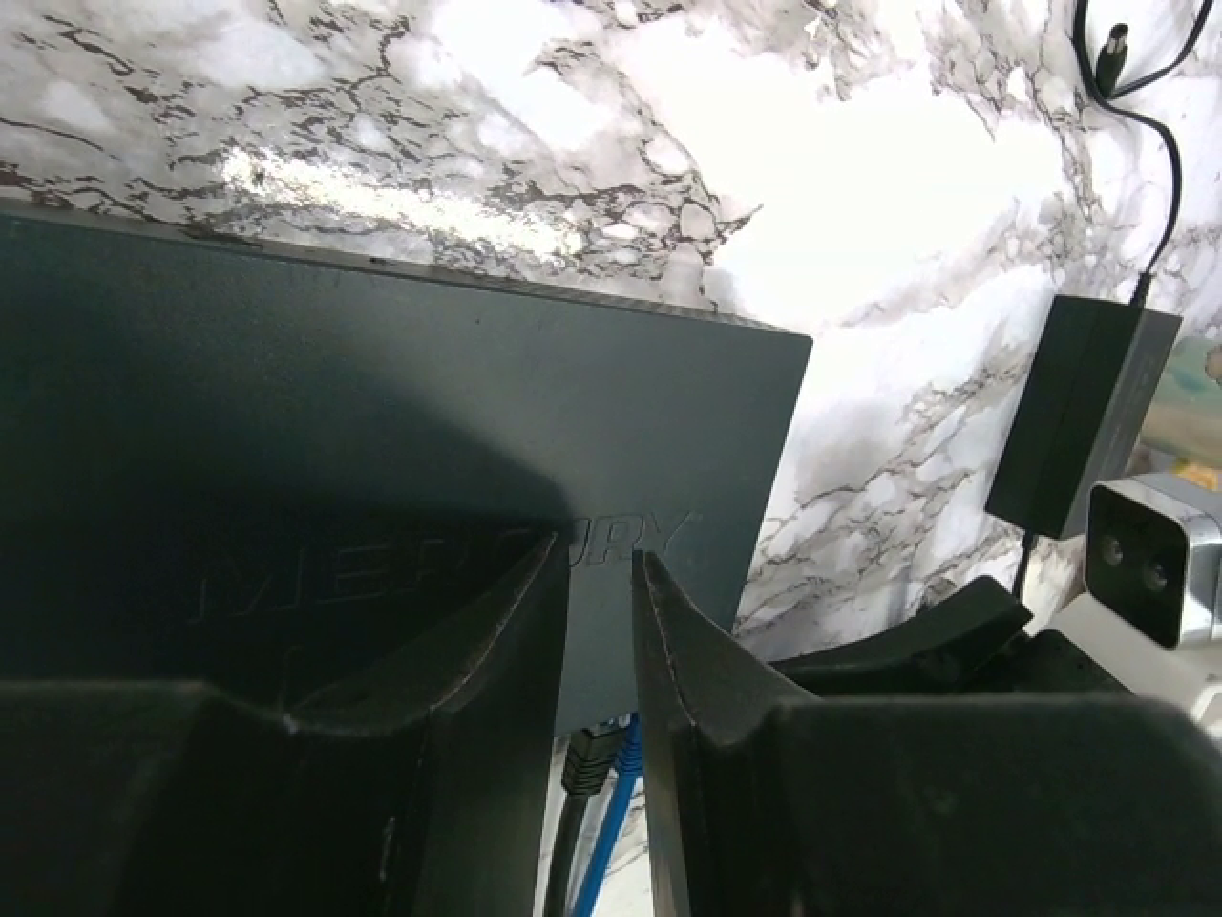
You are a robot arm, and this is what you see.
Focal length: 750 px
The longest side of the black power brick is approximately 4.1 inches.
In camera coordinates, the switch has a depth of 4.6 inches.
Measured from the camera, the black power brick is 12.5 inches away.
A string stretched from the black power brick seen at (1087, 409) to the switch seen at (384, 423) would measure 12.3 inches.
